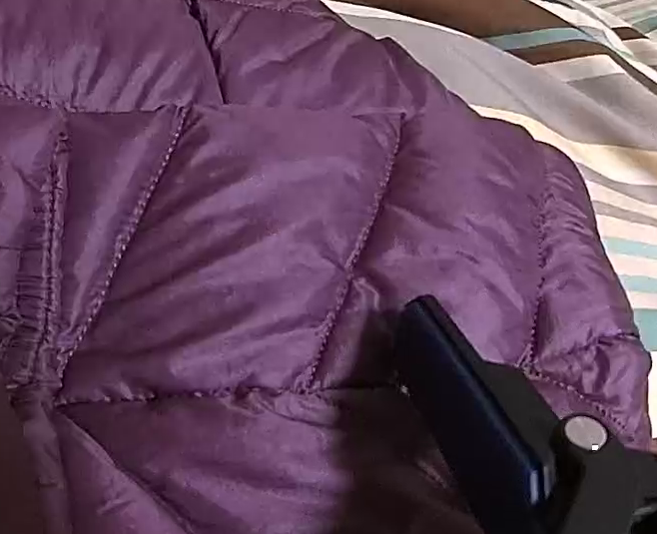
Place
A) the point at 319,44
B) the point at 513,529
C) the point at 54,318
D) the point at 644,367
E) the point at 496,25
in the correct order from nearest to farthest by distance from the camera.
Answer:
the point at 513,529 < the point at 54,318 < the point at 644,367 < the point at 319,44 < the point at 496,25

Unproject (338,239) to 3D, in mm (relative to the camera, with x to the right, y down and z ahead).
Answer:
(2, -6, 130)

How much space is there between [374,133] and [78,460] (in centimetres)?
10.2

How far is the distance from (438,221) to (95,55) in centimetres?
9.1

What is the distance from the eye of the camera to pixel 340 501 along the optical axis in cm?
10.5

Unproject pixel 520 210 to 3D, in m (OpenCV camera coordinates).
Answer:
(0.052, -0.013, 0.158)

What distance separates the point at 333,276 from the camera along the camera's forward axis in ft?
0.412

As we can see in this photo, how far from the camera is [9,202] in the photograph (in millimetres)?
104

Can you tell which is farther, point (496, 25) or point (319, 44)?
point (496, 25)

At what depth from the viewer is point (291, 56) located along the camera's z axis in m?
0.163

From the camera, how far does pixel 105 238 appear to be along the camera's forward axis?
11.0cm

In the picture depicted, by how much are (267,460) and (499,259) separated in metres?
0.075

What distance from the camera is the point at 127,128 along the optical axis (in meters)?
0.122

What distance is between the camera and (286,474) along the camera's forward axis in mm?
104

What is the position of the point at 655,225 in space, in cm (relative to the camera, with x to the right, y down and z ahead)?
(15.4, -1.0, 25.7)

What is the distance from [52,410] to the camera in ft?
0.323

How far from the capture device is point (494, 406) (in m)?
0.094

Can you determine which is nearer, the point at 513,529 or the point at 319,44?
the point at 513,529

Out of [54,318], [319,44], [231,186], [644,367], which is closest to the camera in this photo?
[54,318]

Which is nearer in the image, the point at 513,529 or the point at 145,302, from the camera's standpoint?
the point at 513,529

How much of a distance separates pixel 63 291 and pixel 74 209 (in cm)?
1.7

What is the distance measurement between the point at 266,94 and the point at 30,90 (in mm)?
59

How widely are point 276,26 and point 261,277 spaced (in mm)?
87
